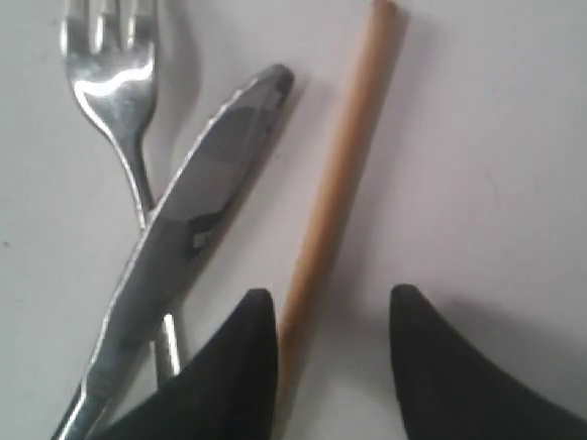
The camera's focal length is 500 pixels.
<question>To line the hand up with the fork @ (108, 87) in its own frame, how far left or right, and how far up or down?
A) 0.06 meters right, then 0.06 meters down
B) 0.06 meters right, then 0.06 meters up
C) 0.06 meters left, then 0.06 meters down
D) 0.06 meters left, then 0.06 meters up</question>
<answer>D</answer>
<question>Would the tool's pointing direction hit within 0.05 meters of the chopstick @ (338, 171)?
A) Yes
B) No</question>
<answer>A</answer>
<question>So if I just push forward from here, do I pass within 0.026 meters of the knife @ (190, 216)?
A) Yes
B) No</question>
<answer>B</answer>
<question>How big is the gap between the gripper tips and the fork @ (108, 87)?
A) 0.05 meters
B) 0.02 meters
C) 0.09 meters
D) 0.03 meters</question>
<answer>C</answer>
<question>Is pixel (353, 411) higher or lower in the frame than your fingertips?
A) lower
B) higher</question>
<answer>A</answer>
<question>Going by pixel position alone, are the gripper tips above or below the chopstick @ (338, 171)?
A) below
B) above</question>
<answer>A</answer>
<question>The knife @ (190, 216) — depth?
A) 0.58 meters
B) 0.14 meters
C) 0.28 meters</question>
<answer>B</answer>
